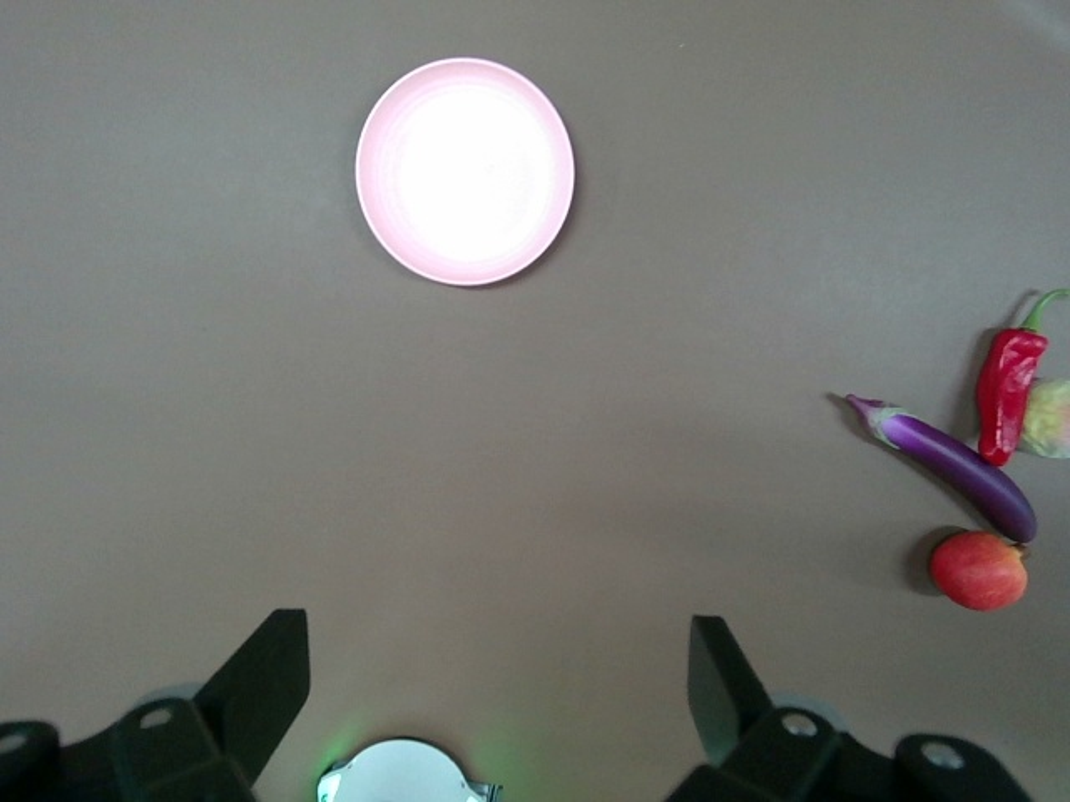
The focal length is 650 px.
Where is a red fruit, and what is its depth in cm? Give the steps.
Location: (975, 567)
Endpoints: (978, 532), (978, 609)
Apparent span = 609 - 532 = 77 px
Physical span: about 7.5 cm
Distance = focal length * physical span / apparent span = 650 * 7.5 / 77 = 63.3 cm
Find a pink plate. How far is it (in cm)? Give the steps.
Location: (465, 171)
Endpoints: (415, 72), (514, 270)
Apparent span = sqrt((514 - 415)^2 + (270 - 72)^2) = 221 px
Physical span: about 19.5 cm
Distance = focal length * physical span / apparent span = 650 * 19.5 / 221 = 57.4 cm
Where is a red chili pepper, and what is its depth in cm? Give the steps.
Location: (1015, 351)
Endpoints: (982, 455), (1034, 307)
Apparent span = sqrt((1034 - 982)^2 + (455 - 307)^2) = 157 px
Physical span: about 15.5 cm
Distance = focal length * physical span / apparent span = 650 * 15.5 / 157 = 64.2 cm
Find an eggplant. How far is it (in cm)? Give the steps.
Location: (933, 450)
Endpoints: (867, 399), (1036, 528)
Apparent span = sqrt((1036 - 867)^2 + (528 - 399)^2) = 213 px
Physical span: about 21.4 cm
Distance = focal length * physical span / apparent span = 650 * 21.4 / 213 = 65.3 cm
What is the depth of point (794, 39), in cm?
59.4
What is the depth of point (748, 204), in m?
0.618
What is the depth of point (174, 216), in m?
0.613
